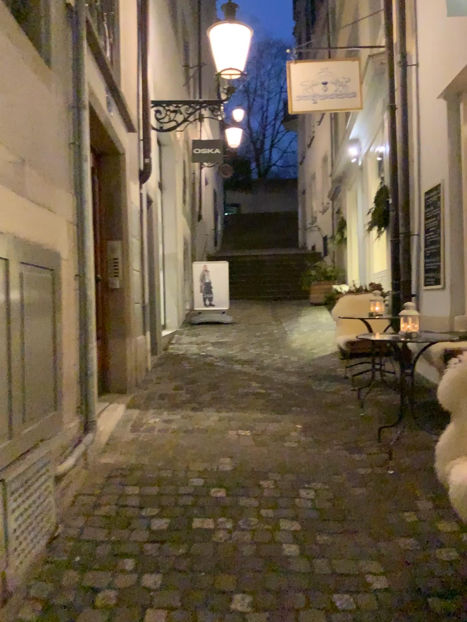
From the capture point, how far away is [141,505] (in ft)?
8.29

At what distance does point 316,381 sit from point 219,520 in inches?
107

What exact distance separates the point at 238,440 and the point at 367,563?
144 cm

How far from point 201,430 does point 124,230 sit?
1905 millimetres

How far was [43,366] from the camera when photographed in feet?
7.42

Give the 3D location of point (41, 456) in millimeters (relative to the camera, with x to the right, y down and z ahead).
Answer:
(-790, 631, 2135)

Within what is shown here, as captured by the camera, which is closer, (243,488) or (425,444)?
(243,488)

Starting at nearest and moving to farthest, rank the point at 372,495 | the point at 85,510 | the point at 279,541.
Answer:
the point at 279,541 < the point at 85,510 < the point at 372,495

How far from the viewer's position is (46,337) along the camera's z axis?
7.55 ft

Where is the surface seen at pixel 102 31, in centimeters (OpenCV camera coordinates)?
(-98, -206, 390)

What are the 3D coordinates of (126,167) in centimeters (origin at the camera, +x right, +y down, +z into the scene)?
(-92, -119, 450)

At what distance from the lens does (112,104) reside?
386 centimetres

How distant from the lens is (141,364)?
16.2 ft

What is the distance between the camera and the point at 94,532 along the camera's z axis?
7.47 feet

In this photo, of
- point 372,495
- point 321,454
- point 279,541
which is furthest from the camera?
point 321,454

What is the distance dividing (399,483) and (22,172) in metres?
2.43

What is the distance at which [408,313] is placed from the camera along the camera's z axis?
10.9 feet

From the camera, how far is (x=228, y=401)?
4363 millimetres

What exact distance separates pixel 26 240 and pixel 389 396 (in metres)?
3.28

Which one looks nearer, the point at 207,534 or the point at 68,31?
the point at 207,534

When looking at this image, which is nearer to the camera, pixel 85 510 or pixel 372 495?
pixel 85 510

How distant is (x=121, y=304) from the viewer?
4.52 m

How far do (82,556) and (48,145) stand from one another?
1.80 metres
